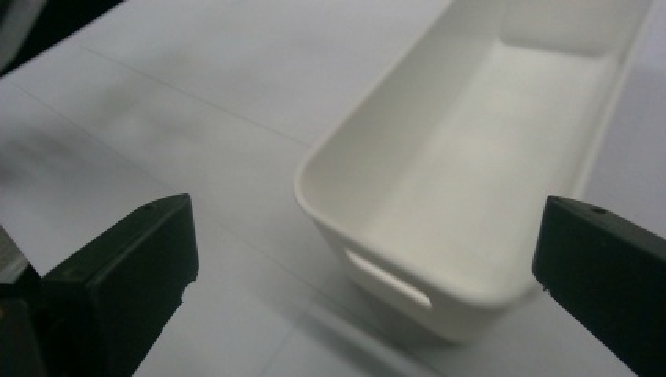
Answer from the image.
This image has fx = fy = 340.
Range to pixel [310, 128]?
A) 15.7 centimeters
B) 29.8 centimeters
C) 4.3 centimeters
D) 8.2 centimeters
B)
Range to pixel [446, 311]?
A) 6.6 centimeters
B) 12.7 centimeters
B)
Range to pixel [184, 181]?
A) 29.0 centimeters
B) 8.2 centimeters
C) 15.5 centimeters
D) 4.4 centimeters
A)
